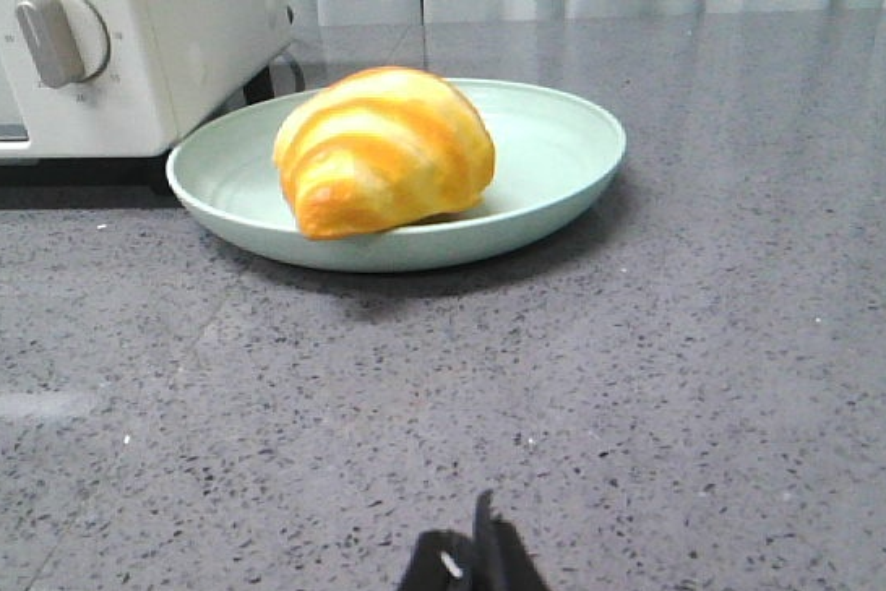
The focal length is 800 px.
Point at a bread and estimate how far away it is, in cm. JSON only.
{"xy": [382, 150], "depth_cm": 26.3}
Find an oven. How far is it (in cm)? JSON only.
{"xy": [120, 67], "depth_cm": 32.8}
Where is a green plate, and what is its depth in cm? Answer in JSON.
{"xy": [565, 155], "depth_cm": 37.9}
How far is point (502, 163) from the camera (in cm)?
38.4
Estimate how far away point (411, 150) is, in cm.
26.9
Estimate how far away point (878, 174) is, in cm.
36.4
